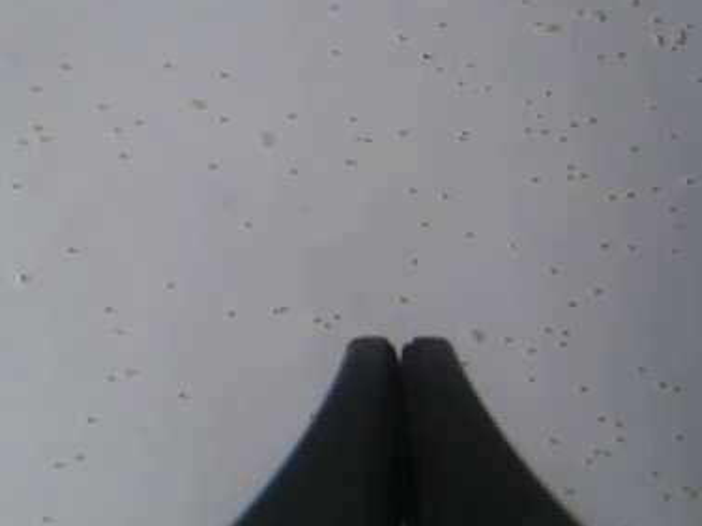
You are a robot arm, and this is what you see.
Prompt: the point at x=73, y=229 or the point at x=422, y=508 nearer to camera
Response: the point at x=422, y=508

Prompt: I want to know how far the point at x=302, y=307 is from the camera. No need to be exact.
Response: 29 centimeters

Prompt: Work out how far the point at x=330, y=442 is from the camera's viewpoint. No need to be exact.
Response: 9 centimeters

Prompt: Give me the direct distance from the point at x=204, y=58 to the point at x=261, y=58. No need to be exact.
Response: 2 centimeters

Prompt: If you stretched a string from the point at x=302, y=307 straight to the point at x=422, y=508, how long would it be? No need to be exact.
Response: 21 centimeters

